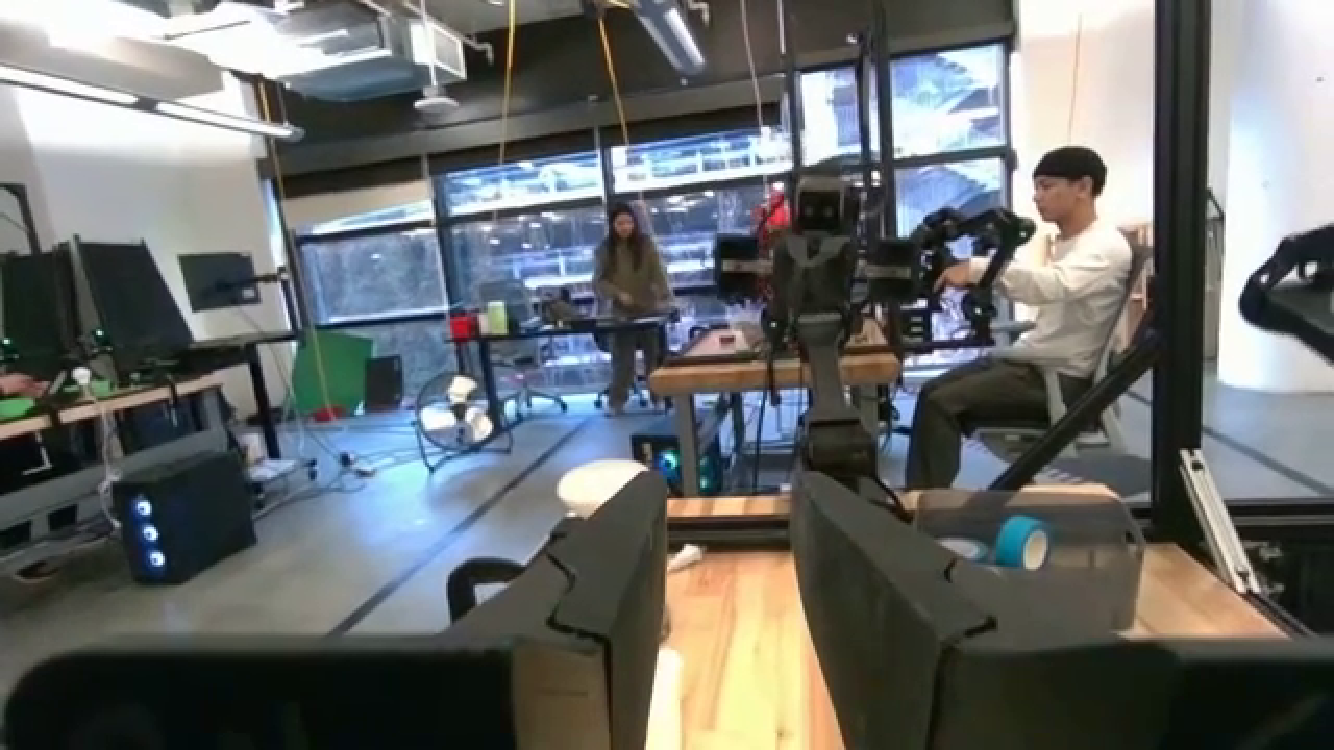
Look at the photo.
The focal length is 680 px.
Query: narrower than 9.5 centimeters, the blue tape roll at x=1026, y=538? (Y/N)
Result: Y.
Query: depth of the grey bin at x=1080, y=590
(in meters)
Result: 0.603
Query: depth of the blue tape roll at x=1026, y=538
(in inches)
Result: 26.0
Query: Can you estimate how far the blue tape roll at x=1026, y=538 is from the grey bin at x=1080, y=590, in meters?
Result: 0.069
